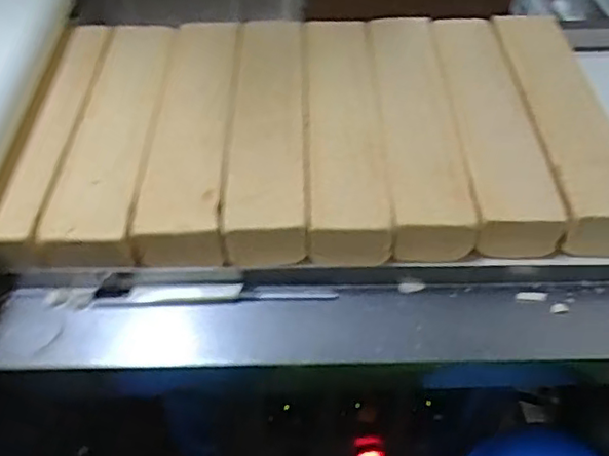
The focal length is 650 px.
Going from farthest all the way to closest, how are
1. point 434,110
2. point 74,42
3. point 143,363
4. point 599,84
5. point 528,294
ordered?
point 599,84 > point 74,42 > point 434,110 > point 528,294 > point 143,363

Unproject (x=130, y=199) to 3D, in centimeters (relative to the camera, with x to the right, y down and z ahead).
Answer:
(-15.5, -2.5, 58.0)

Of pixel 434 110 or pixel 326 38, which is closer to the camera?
pixel 434 110

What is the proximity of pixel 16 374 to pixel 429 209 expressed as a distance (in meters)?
0.370

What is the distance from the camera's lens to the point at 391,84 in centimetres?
72.2

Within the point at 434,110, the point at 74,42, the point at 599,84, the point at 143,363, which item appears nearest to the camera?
the point at 143,363

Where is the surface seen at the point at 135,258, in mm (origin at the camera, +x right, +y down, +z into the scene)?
(-148, 27, 569)

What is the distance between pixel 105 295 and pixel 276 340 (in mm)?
155

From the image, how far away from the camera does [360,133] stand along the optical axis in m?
0.655

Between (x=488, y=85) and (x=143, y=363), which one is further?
(x=488, y=85)

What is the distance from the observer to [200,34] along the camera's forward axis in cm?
75.7

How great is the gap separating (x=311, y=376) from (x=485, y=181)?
23.5cm

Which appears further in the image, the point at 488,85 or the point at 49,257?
the point at 488,85

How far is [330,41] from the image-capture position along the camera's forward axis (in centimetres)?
76.0

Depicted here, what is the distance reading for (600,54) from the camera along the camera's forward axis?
2.757 ft

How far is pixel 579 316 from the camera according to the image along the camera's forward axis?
551 millimetres

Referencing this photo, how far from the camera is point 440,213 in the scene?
1.869 feet

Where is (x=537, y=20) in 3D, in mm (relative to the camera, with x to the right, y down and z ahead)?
(290, -259, 802)

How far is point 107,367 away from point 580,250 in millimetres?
431

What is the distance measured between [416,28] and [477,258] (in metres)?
0.320

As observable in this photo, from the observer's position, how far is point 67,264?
564 millimetres

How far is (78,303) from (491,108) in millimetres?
450

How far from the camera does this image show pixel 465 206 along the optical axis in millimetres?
574
